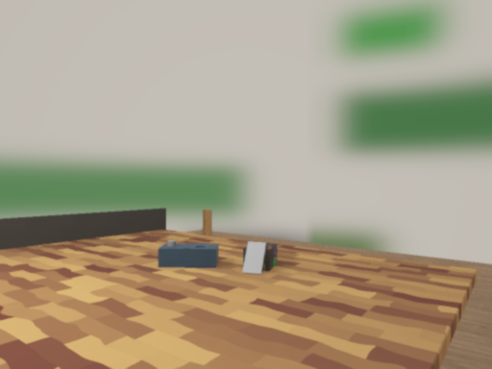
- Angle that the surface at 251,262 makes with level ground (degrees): 54°
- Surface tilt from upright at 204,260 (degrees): 0°
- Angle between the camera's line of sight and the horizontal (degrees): 0°
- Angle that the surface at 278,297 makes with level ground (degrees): 0°
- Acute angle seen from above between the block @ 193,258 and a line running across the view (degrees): 0°
